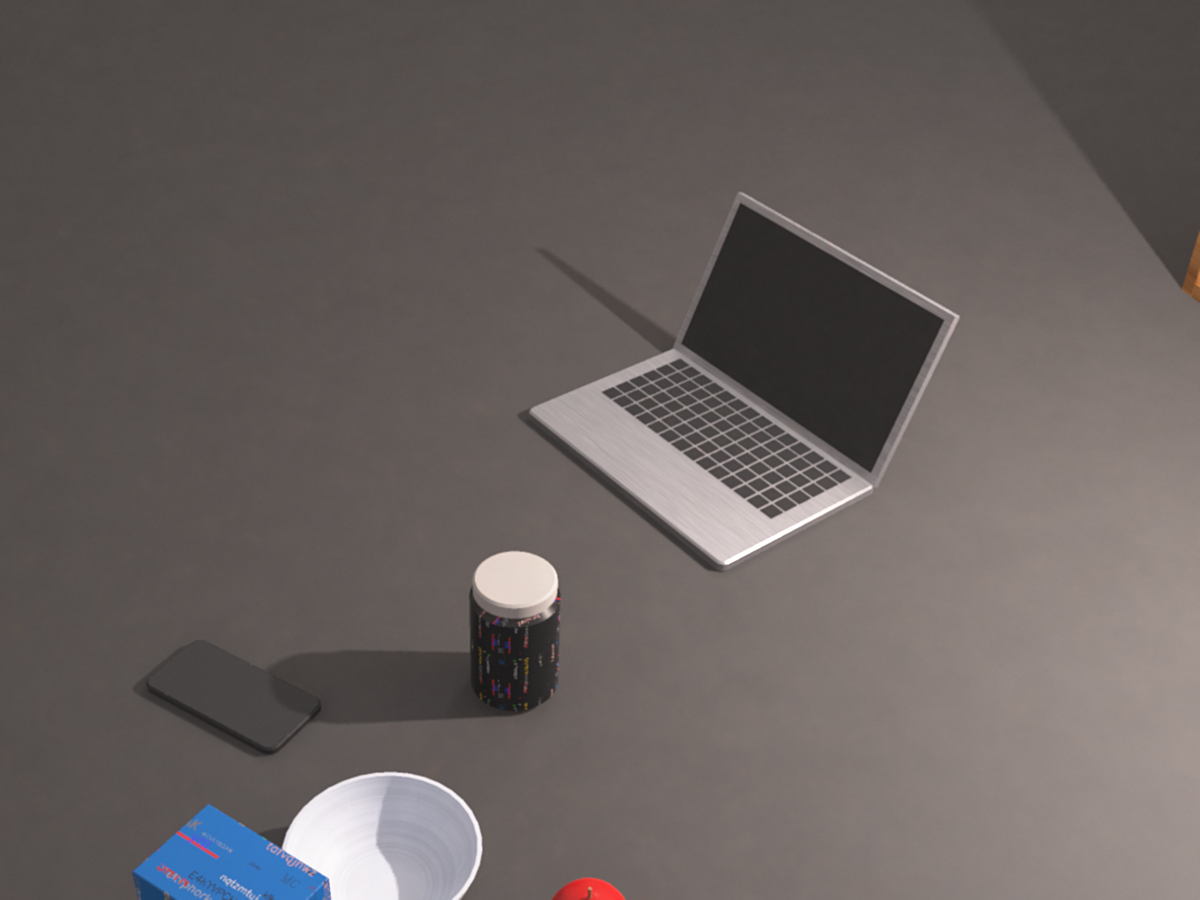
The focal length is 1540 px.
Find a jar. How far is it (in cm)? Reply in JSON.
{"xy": [514, 631], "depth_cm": 122.9}
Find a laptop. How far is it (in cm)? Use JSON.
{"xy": [761, 392], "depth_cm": 163.7}
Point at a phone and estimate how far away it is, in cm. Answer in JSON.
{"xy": [234, 696], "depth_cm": 128.2}
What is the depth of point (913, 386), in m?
1.507
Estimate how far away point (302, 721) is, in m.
1.264
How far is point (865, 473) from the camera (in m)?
1.544
